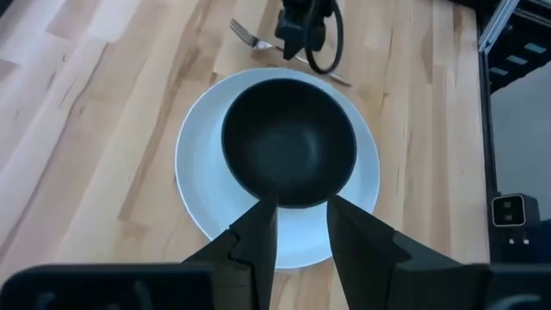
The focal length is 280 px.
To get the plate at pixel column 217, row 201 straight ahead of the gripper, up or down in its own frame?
Down.
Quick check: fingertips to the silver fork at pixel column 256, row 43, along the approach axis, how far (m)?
0.360 m.
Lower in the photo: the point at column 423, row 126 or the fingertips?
The fingertips.
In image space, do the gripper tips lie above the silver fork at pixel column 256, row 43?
No.
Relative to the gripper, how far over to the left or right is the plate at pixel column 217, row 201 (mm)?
Left by 83 mm.
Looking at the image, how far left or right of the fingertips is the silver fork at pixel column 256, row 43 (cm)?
Left by 4.3 cm.
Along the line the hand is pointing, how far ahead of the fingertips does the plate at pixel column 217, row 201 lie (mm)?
198 mm.
